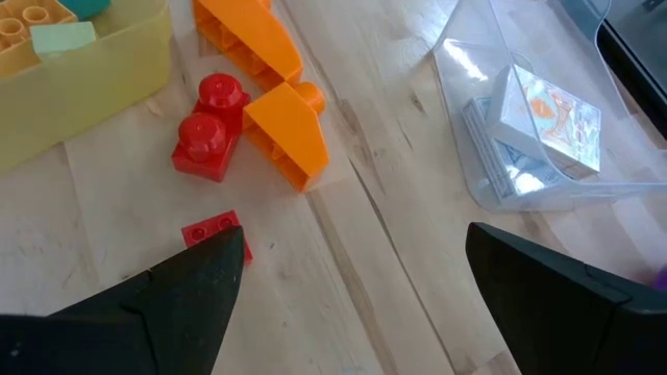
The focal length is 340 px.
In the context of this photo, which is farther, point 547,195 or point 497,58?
point 497,58

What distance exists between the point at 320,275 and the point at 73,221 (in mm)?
150

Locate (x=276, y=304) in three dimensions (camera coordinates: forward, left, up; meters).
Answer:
(0.209, 0.034, -0.073)

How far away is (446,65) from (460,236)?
165 millimetres

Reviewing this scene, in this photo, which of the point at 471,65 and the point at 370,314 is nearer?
the point at 370,314

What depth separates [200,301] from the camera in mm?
77

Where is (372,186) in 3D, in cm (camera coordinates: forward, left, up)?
(25.6, -3.0, -0.1)

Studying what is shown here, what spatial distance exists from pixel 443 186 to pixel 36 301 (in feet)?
0.883

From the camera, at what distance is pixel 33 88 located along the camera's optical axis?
175 mm

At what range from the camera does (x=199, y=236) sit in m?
0.196

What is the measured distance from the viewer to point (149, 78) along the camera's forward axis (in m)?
0.234

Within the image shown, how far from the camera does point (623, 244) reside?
0.982ft

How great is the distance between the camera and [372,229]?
24.3 centimetres

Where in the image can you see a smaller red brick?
(214, 231)

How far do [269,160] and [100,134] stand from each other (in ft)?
0.359

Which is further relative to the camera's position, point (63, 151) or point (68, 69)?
point (63, 151)

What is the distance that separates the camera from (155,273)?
0.241ft

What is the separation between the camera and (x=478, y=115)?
11.02 inches
